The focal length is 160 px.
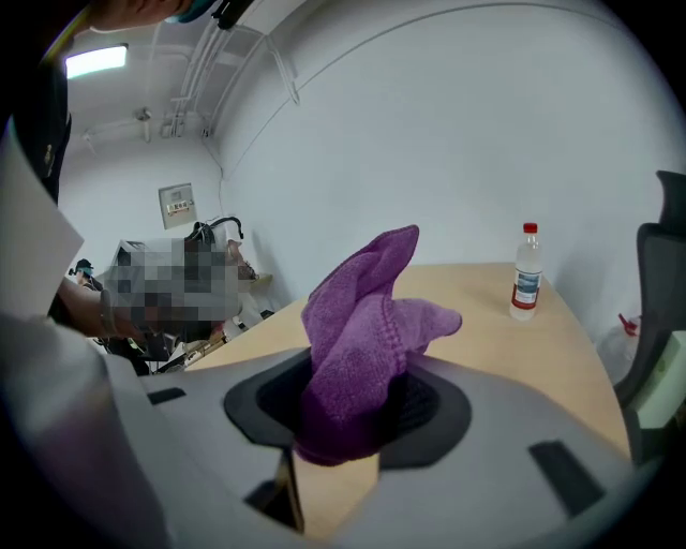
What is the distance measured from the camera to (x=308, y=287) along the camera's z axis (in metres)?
1.447

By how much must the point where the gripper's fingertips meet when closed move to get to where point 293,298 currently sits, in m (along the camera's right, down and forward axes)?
(-0.559, 0.254, 1.569)

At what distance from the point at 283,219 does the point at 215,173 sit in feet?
5.741

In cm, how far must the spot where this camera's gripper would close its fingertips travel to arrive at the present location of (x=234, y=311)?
16.5

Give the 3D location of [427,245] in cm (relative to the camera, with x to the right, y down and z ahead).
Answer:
(40.1, -12.4, 74.4)

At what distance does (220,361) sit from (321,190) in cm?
104.9

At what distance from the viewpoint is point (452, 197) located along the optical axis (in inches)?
23.64

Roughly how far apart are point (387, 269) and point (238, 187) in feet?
7.513

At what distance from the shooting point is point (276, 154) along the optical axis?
1.132 m

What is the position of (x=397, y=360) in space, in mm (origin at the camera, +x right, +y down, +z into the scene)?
(27, 48, 77)

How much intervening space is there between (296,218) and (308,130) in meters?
0.657

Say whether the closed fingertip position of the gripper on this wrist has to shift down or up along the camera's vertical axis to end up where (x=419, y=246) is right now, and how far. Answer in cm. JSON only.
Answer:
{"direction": "up", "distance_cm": 17.4}

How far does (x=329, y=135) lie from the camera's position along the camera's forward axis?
32.24 inches

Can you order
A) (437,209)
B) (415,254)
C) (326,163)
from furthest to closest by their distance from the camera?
(326,163), (415,254), (437,209)

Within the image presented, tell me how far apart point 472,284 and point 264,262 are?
1.945 meters

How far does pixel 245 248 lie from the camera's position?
2.012m

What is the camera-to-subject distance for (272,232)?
149.7 cm

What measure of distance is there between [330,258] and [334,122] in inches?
35.20

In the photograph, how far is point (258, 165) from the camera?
1.303 meters

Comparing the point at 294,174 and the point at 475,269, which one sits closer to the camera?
the point at 475,269

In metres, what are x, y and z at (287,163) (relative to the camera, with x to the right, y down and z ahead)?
(-0.454, -0.835, 1.091)

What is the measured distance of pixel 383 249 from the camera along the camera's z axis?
0.110 meters

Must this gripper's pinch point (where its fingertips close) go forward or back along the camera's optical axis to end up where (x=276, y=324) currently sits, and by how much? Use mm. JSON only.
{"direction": "forward", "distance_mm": 445}

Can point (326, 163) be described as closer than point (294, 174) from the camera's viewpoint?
Yes

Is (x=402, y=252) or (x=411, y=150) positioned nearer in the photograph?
(x=402, y=252)

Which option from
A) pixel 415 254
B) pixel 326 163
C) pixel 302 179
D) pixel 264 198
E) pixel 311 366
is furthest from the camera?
pixel 264 198

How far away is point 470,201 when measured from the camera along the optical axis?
1.841ft
